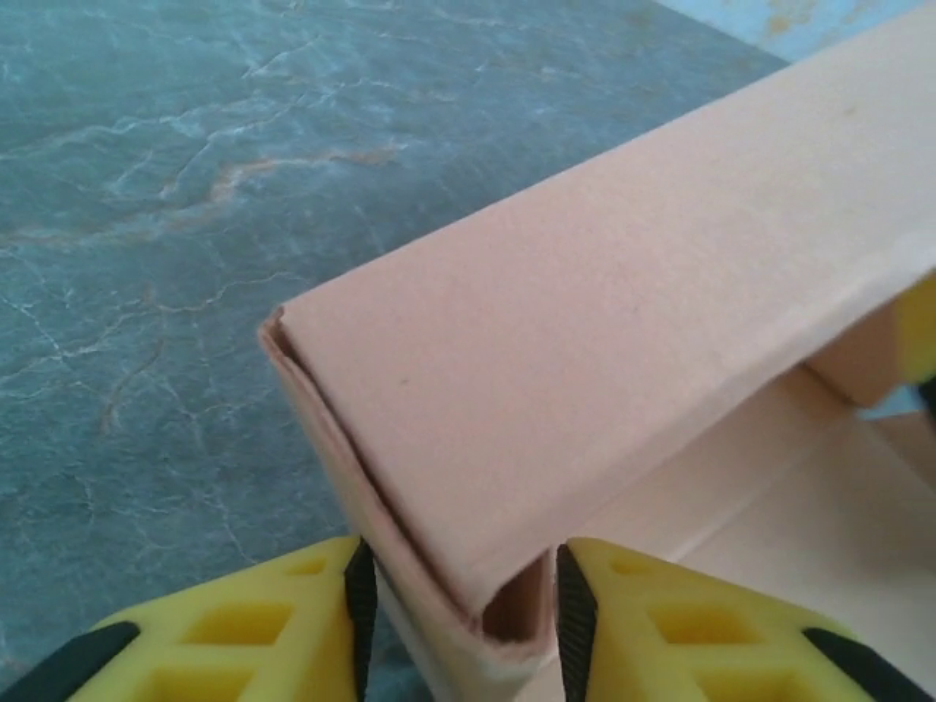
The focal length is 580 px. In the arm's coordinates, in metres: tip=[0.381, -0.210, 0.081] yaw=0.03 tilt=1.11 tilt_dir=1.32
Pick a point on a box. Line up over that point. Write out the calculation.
Box: at (629, 337)
Spot straight below the gripper: (468, 565)
Error right in the picture ≈ 0.008 m
Error up in the picture ≈ 0.026 m
Picture right, in the arm's axes = (cos(yaw), sin(yaw)) = (cos(0.03), sin(0.03)) = (1.000, 0.030)
Picture up, in the arm's axes = (-sin(yaw), cos(yaw)) = (-0.030, 1.000)
Move = error right × picture right + error up × picture up = 0.008 × (1.000, 0.030) + 0.026 × (-0.030, 1.000) = (0.007, 0.026) m
Target = tip + move = (0.381, -0.210) + (0.007, 0.026) = (0.388, -0.184) m
Length of the move = √(0.007² + 0.026²) = 0.027 m
Already lined up (within 0.02 m)? 0.027 ≥ 0.02, so no
